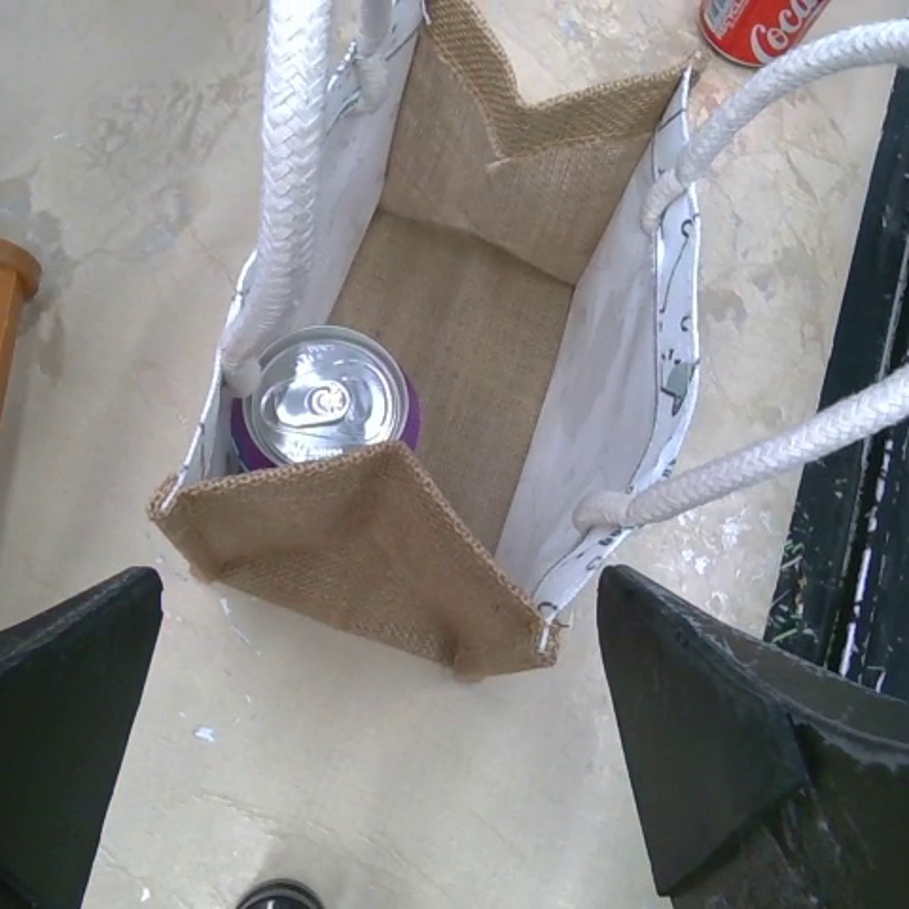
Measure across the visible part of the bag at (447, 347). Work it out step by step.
Real size ≈ 23.0 cm
Edges: (378, 639), (513, 75)
Size in the image = √((513 - 378)² + (639 - 75)²) = 580 px
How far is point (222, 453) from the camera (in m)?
0.229
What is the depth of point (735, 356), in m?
0.397
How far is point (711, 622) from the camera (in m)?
0.111
